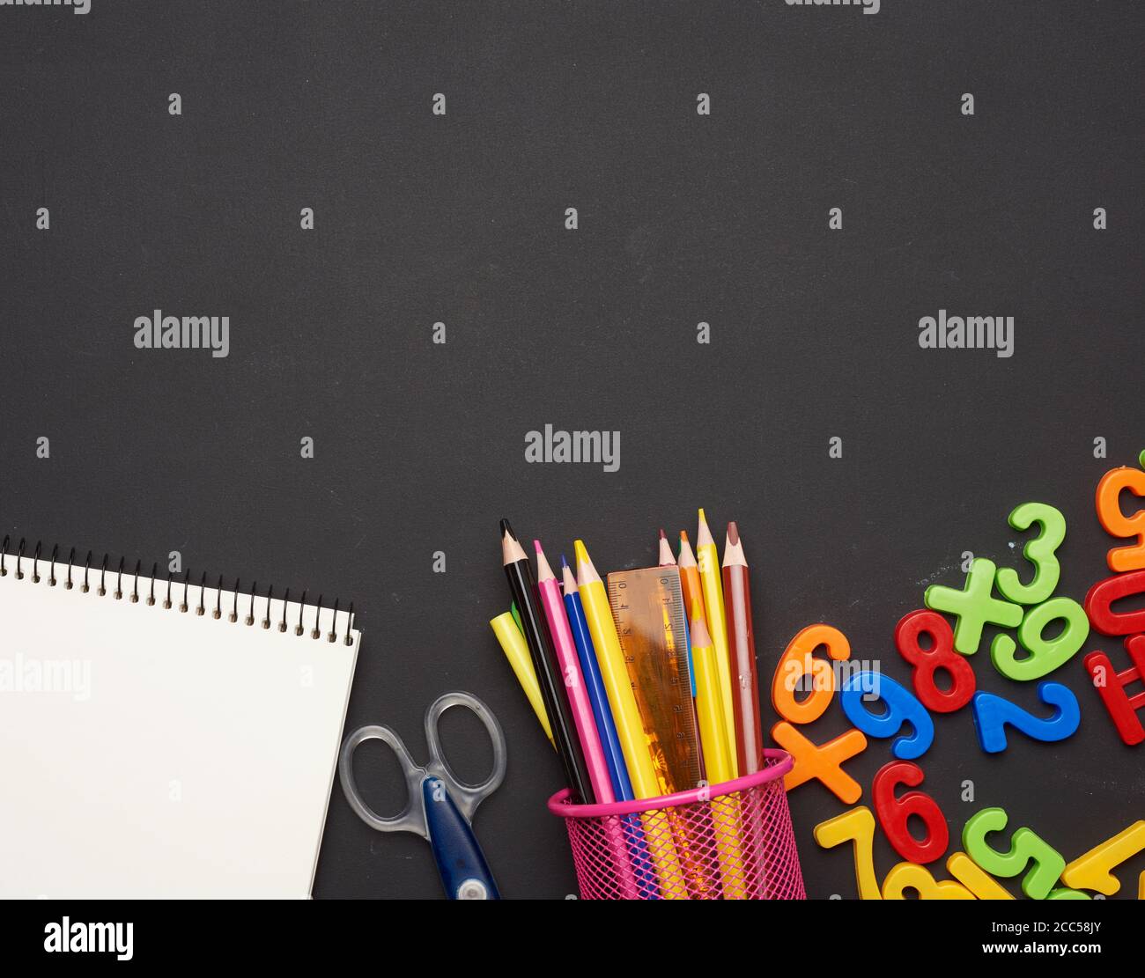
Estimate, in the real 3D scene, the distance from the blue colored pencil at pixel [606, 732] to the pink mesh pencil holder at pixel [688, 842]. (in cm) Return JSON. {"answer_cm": 4.5}
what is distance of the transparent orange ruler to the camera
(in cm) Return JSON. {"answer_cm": 50.4}
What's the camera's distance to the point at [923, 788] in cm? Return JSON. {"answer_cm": 53.0}
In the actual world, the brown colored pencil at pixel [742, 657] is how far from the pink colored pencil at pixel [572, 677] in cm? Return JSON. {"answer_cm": 5.9}
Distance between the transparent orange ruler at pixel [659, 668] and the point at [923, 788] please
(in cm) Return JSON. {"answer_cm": 10.8}
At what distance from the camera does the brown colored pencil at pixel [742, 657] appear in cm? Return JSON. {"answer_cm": 51.0}
